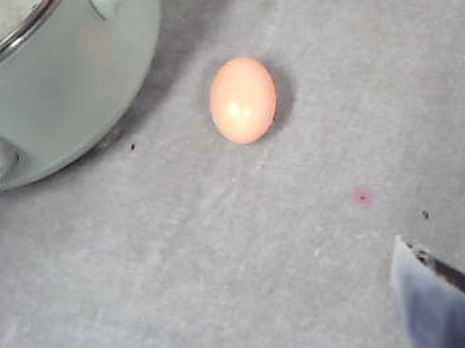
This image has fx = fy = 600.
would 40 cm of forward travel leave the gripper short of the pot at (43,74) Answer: nope
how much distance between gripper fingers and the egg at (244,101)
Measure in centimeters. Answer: 24.6 cm
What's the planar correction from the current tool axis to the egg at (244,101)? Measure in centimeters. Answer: 2.8 cm right; 4.0 cm down
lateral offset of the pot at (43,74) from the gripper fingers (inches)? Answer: 3.3 in left
